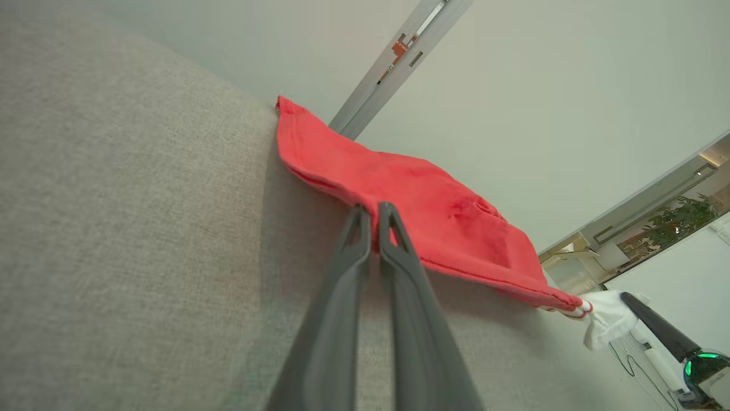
Between the surface at (126, 368) and the surface at (231, 330), which is nearer the lens?
=> The surface at (126, 368).
If you measured from the camera, would the surface at (314, 92) or the surface at (264, 275) be closer?
=> The surface at (264, 275).
What is the distance between the camera and the surface at (585, 214)?
=> About 101.9 cm.
Tell me how far into the scene the surface at (344, 30) sits, measured from the camera.
=> About 52.2 cm.
Looking at this photo, what's the depth of the surface at (268, 348)?
=> About 13.3 cm.
Estimate, in the real 3D scene, the distance from the surface at (344, 30) to the surface at (585, 214).
=> About 106.4 cm.
